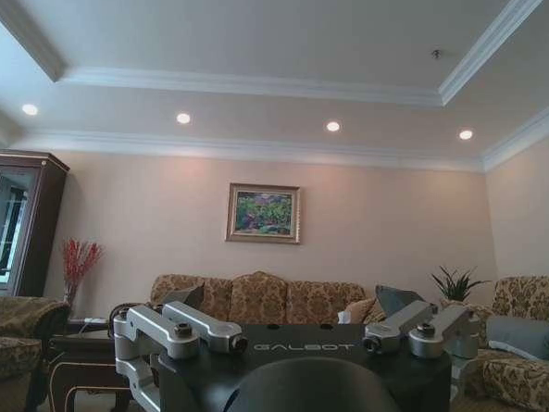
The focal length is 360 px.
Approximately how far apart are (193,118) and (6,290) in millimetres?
2339

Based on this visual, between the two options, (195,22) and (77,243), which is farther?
(77,243)

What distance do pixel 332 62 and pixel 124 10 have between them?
1608 millimetres

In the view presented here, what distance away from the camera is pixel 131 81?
3.169 meters

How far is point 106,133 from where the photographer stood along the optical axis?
13.284 feet

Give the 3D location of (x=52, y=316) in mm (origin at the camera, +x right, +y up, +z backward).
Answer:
(-1370, -680, -2204)

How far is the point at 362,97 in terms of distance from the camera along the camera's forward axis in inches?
128.32

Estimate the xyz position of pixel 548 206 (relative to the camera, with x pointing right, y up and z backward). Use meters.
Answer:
(2.515, 0.000, -3.300)

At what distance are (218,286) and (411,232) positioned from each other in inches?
84.91

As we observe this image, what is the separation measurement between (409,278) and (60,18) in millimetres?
3862

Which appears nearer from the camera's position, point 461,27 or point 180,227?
point 461,27

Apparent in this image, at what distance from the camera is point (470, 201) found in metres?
4.136

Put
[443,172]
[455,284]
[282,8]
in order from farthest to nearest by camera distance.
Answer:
[443,172], [455,284], [282,8]

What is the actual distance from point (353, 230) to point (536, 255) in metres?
1.721

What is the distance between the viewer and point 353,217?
3.996 metres

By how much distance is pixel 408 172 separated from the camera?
13.760 feet

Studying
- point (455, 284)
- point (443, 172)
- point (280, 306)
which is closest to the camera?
point (280, 306)

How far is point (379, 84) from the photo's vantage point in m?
3.251

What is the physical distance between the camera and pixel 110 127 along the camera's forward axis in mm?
3939

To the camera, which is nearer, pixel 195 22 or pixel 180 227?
pixel 195 22

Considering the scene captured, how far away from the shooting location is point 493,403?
5.799ft

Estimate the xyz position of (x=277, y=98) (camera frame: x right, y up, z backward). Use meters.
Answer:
(0.025, 0.982, -3.323)

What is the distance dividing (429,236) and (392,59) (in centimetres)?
199.7
